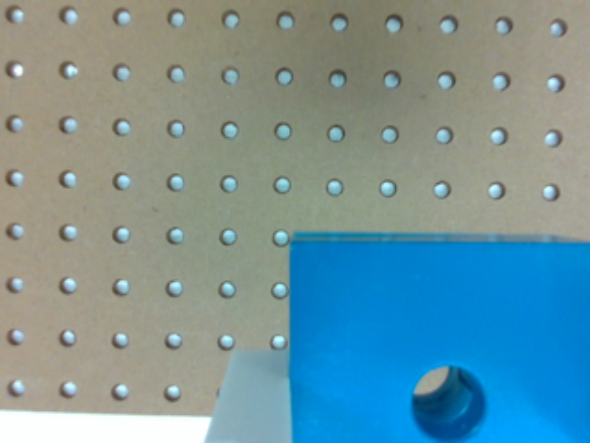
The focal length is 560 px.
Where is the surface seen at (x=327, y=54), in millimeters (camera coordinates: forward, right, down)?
(259, 14, -76)

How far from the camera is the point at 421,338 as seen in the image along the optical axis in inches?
4.24

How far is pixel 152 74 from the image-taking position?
260 millimetres

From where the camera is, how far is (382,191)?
26.4cm

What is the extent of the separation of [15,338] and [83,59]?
5.22 inches

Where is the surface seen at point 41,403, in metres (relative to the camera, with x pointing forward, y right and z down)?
(0.266, -0.119, 0.085)

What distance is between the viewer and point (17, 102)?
0.26 metres

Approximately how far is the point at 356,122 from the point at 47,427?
202 mm

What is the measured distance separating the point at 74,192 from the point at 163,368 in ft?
0.30

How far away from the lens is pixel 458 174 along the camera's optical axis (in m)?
0.26

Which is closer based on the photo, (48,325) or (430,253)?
(430,253)

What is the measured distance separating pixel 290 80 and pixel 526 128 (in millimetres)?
110

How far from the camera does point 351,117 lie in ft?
0.85

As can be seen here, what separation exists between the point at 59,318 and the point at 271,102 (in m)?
0.14

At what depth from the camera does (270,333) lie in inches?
10.44

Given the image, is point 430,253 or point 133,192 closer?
point 430,253

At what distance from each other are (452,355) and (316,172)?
162 mm

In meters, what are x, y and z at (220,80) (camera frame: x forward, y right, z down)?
(0.260, -0.035, -0.064)

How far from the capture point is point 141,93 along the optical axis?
26.0cm

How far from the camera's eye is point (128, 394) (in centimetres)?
26.6
